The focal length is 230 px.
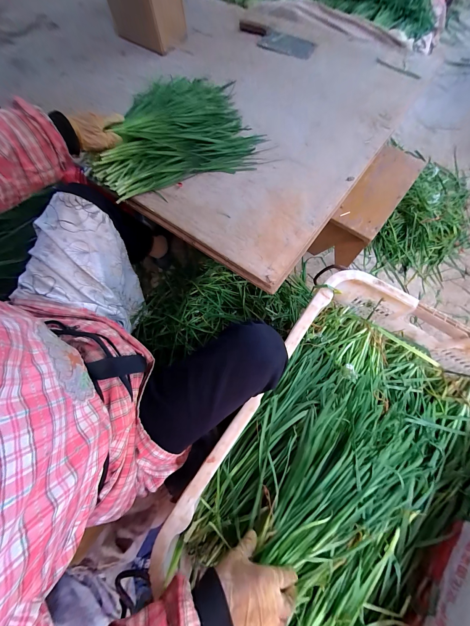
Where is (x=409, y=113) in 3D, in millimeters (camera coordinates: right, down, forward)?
(815, -935, 1074)

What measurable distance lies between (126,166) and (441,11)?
1.902m

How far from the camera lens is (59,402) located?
9.05 inches

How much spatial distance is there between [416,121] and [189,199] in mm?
1296

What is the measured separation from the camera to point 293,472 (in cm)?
41.1

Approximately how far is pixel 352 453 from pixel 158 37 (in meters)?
1.266

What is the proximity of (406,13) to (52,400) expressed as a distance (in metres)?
1.918

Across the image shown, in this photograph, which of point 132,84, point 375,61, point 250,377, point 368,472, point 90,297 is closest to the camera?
point 250,377

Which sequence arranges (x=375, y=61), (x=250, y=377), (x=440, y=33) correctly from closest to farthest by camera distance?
1. (x=250, y=377)
2. (x=375, y=61)
3. (x=440, y=33)

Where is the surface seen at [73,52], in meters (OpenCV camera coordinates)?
(-0.530, -0.859, 0.757)

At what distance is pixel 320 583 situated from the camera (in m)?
0.354

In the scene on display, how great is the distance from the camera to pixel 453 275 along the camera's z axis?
0.872 meters

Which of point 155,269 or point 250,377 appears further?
point 155,269

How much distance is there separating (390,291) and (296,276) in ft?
1.385

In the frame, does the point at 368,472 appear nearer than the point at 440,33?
Yes

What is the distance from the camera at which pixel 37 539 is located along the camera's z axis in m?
0.172

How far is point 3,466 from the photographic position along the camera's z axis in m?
0.162

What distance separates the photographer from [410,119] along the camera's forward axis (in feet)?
3.576

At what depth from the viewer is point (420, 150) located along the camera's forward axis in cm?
105.2

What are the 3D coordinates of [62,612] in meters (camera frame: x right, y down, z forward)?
(-0.298, 0.517, 0.397)

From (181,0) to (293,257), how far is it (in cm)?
95.8

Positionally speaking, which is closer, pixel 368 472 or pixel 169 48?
pixel 368 472

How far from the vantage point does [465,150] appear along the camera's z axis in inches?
41.58
